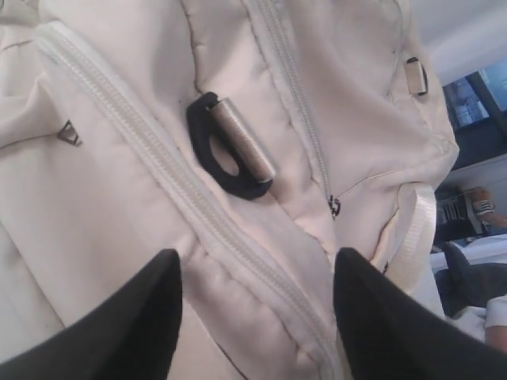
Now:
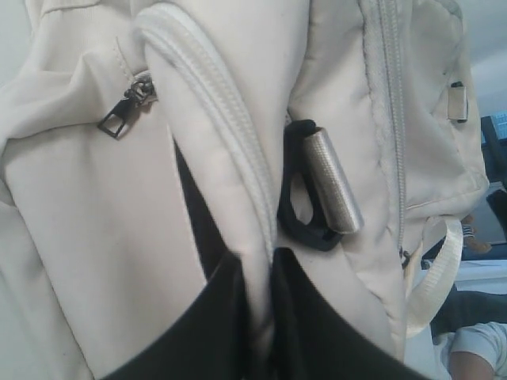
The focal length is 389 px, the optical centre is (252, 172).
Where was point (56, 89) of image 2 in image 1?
[16, 110]
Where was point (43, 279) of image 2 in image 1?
[21, 265]
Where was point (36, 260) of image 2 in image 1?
[13, 250]
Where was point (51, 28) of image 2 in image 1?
[10, 62]
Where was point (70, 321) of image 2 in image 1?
[48, 298]
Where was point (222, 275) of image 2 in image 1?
on the gripper
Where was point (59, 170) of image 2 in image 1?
[25, 175]
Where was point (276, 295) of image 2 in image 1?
on the gripper
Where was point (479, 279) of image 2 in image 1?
[503, 253]
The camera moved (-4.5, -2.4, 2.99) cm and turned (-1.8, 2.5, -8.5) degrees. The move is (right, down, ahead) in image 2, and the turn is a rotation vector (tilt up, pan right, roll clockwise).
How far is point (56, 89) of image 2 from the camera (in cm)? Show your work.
In image 1: (16, 110)
Lens distortion: small
Without the rotation = (16, 110) rotated by (1.8, -2.5, 8.5) degrees = (4, 59)
Parallax in x = 4 - 56 = -52 px
Pixels from centre = 4 - 252 = -248 px
Depth = (focal length · move right - pixels from centre · move ahead) / parallax = (389 · (-4.5) - (-248) · 2.99) / (-52) = (-1750.5 - (-741.52)) / (-52) = -1008.98 / (-52) = 19.4 cm
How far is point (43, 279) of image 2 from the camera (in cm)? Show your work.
In image 1: (21, 265)
Lens distortion: small
Without the rotation = (21, 265) rotated by (1.8, -2.5, 8.5) degrees = (-12, 218)
Parallax in y = 218 - 279 = -61 px
Pixels from centre = 218 - 172 = 46 px
Depth = (focal length · move down - pixels from centre · move ahead) / parallax = (389 · (-2.4) - 46 · 2.99) / (-61) = (-933.6 - 137.54) / (-61) = -1071.14 / (-61) = 17.6 cm
